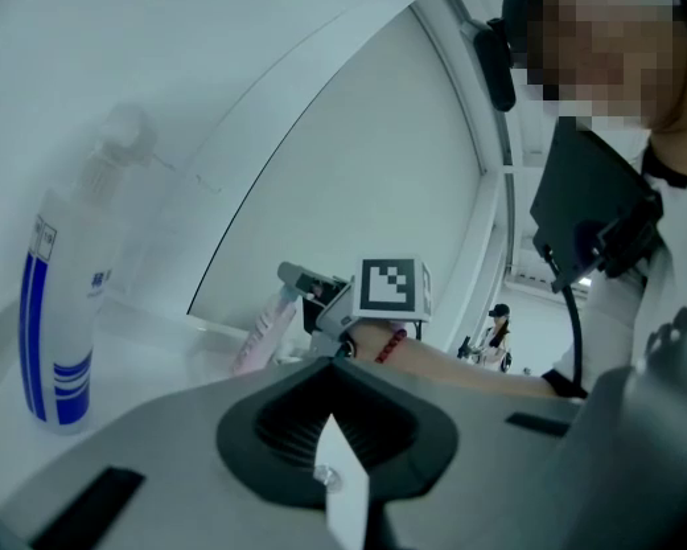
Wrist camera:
How much farther than the point at (250,105) is the point at (488,304) from the camera in cm? Tell me briefly.
Relative to the point at (250,105), the point at (488,304) is further back by 235.9 cm.
How much farther than the point at (169,250) is the point at (488,191) from the camera in cm? Tell me briefly.
Relative to the point at (169,250), the point at (488,191) is further back by 128.8 cm.
How much farther than the point at (272,110) is the point at (349,150) from the camera in cm? Tell me briefly.
Relative to the point at (272,110), the point at (349,150) is further back by 31.7 cm.
Guess how far the point at (197,111) is from the lens. I need it in cm. Tell me briefly.
In this image, the depth of the point at (197,111) is roughly 18.8 cm.
